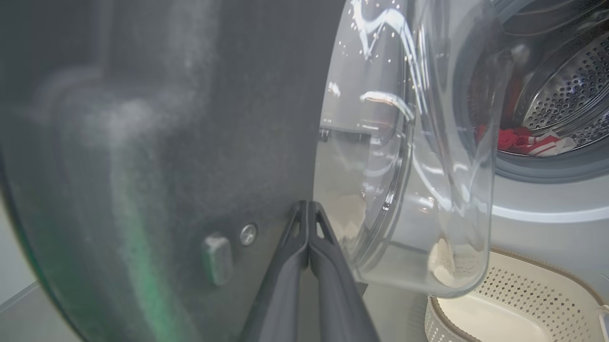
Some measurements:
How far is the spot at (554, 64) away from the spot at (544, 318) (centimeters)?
Roughly 56.1 cm.
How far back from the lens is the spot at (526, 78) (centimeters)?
Roughly 54.9 cm.
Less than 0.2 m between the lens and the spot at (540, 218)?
Nope.
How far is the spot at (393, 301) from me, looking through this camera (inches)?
Roughly 19.0 in.
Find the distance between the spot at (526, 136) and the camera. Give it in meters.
Roughly 0.419 m.
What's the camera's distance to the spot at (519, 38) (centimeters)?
Roughly 52.1 cm.
